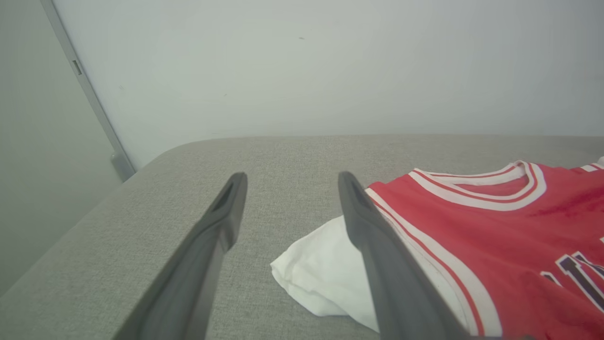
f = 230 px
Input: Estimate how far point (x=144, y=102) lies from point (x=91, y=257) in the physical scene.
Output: Around 52.9 centimeters.
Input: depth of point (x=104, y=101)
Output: Around 65.6 centimeters.
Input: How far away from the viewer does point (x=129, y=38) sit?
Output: Around 54.4 centimeters.
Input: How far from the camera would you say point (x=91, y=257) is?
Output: Around 24.0 centimeters.
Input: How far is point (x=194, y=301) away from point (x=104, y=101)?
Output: Around 83.4 centimeters.
